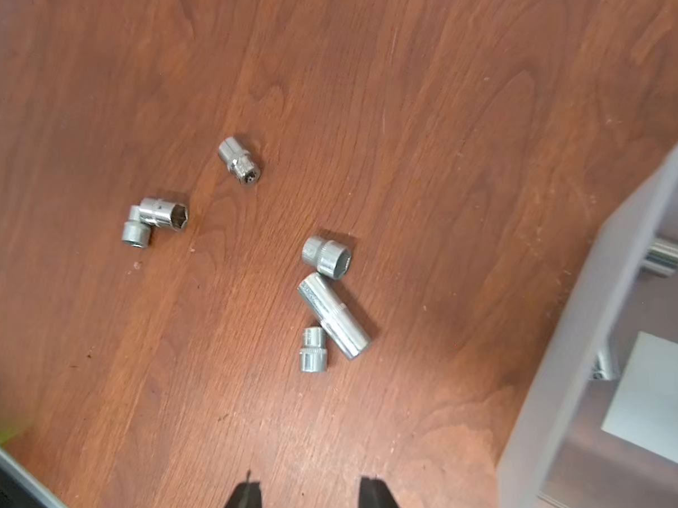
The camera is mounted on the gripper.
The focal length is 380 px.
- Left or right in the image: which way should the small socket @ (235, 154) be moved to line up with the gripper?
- Right
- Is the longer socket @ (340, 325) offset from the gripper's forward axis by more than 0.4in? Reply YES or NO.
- YES
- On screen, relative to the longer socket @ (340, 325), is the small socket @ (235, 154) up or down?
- Up
